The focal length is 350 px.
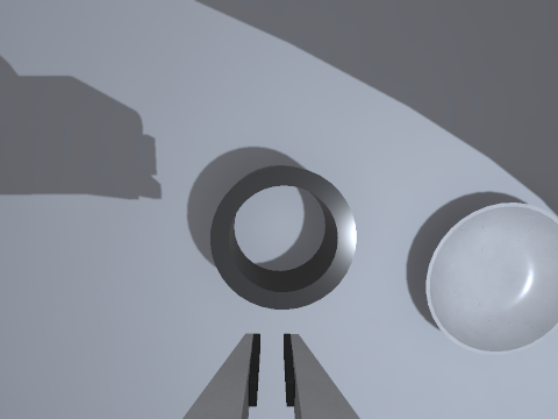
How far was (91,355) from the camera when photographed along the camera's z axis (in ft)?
0.974

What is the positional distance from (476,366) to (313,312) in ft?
0.517

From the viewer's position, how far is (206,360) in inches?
11.94

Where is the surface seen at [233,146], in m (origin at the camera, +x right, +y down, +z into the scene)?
(-0.037, -0.051, 0.278)

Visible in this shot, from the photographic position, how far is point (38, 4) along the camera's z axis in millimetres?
256

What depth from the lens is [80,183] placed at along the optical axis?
276 millimetres

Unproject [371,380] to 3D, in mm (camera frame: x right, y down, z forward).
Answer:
(83, 153, 314)

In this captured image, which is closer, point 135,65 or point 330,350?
point 135,65

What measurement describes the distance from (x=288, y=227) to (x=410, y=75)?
156 millimetres

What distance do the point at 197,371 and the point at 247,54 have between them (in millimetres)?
270

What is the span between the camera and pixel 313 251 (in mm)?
294

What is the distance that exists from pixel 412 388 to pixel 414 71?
27.4 cm

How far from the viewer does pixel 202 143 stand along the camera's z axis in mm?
277

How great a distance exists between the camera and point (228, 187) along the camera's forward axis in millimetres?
283

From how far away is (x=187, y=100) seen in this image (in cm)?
27.2
